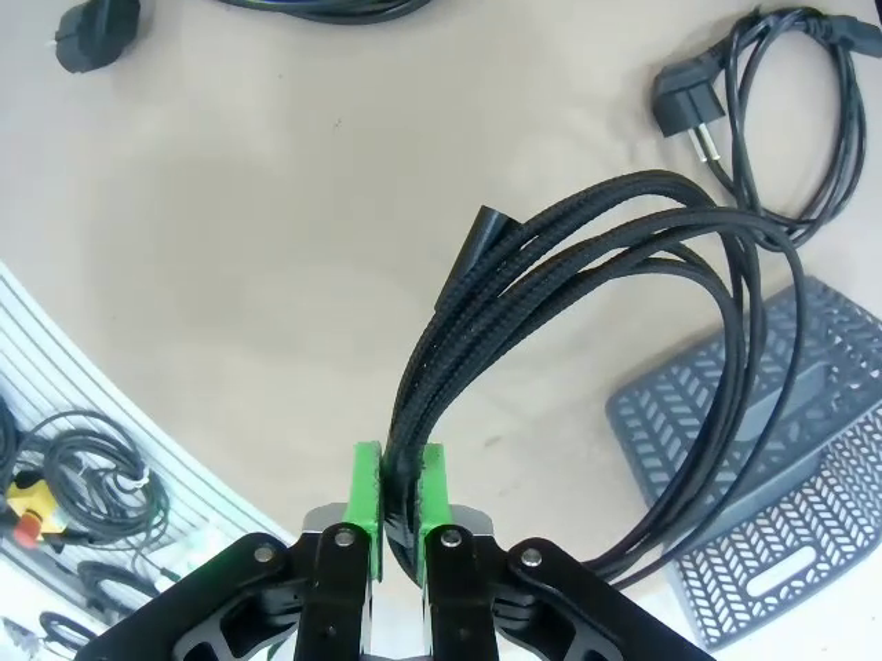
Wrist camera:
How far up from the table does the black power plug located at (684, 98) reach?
3.3 cm

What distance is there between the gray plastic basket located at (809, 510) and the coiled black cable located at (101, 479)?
84.2 cm

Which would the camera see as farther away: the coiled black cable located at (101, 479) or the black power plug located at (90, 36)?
the coiled black cable

